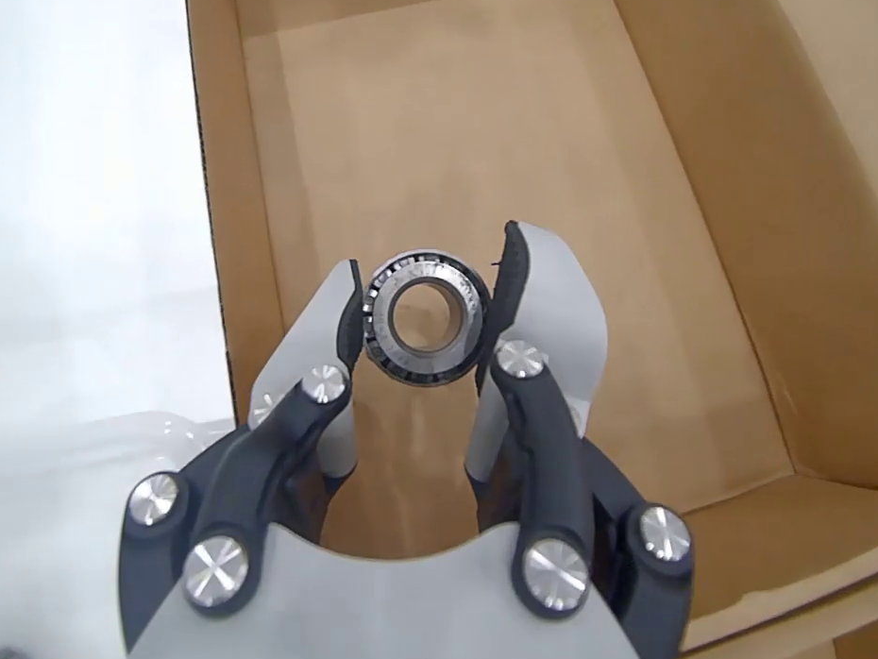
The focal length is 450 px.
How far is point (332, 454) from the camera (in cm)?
8.9
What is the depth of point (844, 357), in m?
0.15
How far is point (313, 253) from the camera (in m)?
0.20
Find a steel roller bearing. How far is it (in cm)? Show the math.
Pixel: (452, 351)
Edges: (425, 250), (425, 385)
Size in the image = 385 - 250 = 135 px
Physical size: about 3.5 cm
Depth = focal length * physical size / size in the image = 450 * 3.5 / 135 = 11.7 cm
